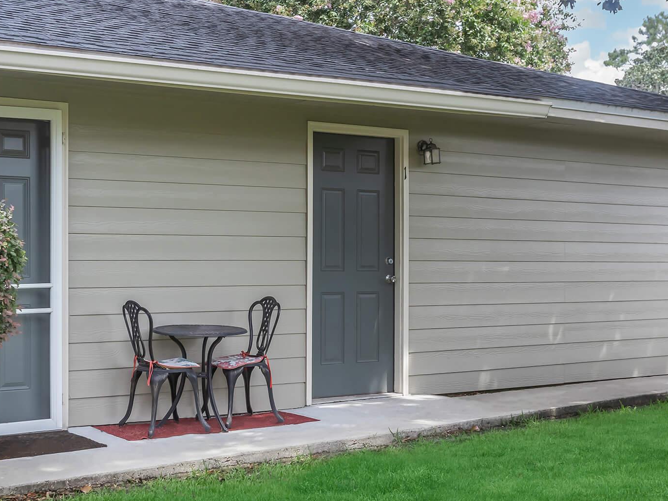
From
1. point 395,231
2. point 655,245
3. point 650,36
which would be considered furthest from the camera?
point 650,36

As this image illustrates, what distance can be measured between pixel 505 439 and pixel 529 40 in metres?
15.0

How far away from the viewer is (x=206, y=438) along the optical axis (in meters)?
5.47

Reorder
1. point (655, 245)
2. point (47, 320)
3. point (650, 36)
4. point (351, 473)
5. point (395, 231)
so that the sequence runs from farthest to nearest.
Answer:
1. point (650, 36)
2. point (655, 245)
3. point (395, 231)
4. point (47, 320)
5. point (351, 473)

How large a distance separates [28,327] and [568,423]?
352cm

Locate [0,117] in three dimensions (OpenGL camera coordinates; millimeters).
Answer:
(-1959, 780, -5545)

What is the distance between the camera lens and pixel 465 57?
29.6ft

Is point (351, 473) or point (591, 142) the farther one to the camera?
point (591, 142)

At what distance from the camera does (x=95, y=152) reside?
5.82 meters

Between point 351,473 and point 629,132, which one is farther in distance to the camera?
point 629,132

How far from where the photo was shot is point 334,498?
4.26 m

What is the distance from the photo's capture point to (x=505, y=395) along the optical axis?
7.40 meters

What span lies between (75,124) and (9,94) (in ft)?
1.37

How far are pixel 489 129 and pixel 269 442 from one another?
139 inches

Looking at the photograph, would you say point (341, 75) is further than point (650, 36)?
No

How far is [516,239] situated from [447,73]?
1490 millimetres

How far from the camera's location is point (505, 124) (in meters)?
7.83

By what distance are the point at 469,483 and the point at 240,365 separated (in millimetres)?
1807

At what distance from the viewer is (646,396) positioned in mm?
7494

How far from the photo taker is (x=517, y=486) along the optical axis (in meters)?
4.53

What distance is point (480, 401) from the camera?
6.97 metres

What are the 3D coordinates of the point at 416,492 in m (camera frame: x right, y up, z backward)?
(0.38, -1.11, -4.39)

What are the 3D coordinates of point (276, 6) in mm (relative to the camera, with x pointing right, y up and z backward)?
(-1052, 4382, -17365)
